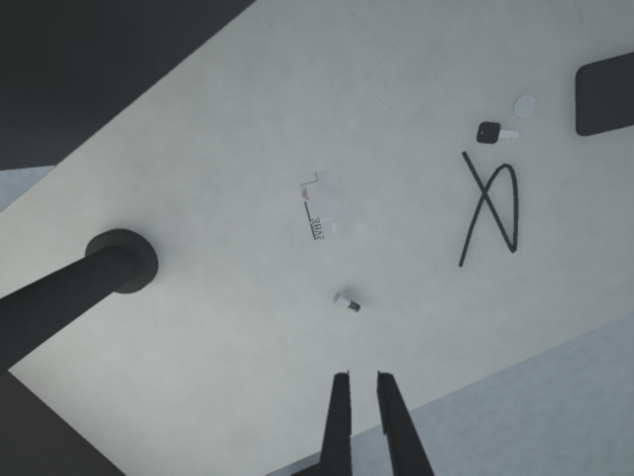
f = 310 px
Q: Tell me if the key at pixel (x=493, y=133) is nearer to the camera than 6.4 inches.
A: no
Q: What's the z-distance of the bolt at pixel (x=346, y=301) from the camera in inches?
A: 16.5 inches
Q: Compare the depth of the point at (x=50, y=387) and the point at (x=97, y=158); which is closer to the camera?
A: the point at (x=97, y=158)
Q: How much distance separates the camera from the point at (x=475, y=335) in inches?
A: 17.3 inches
